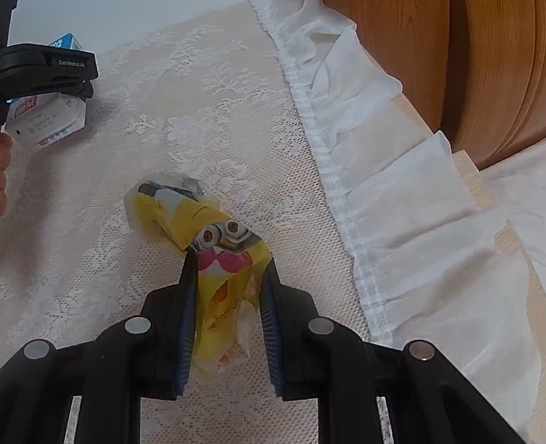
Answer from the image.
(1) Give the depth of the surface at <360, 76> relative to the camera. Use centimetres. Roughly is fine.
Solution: Somewhere near 25 cm.
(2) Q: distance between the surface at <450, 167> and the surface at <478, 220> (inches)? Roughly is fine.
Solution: Approximately 2 in.
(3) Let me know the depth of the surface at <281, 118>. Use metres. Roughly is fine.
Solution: About 0.25 m.
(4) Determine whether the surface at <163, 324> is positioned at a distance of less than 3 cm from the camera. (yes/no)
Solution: No.
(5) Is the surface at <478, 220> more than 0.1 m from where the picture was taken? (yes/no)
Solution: Yes.
